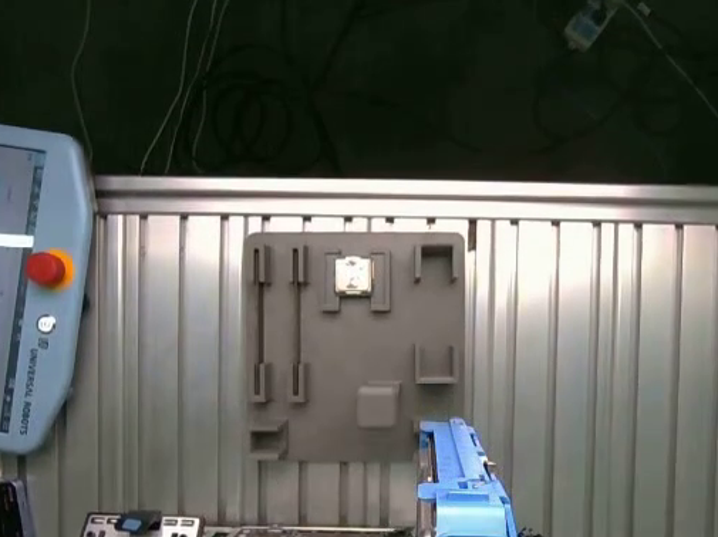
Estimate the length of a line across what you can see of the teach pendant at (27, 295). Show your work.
Actual span ≈ 29.6 cm
Edges: (27, 129), (27, 453)
Span in pixels = 453 − 129 = 324 px
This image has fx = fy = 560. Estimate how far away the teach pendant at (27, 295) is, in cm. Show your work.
Depth = focal length × actual span ÷ span in pixels = 560 × 29.6 ÷ 324 = 51.2 cm
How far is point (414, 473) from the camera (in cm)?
54.5
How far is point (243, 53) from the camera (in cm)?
136.4
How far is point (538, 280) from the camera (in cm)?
54.3
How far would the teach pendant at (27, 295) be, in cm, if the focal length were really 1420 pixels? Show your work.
Depth = focal length × actual span ÷ span in pixels = 1420 × 29.6 ÷ 324 = 129.7 cm
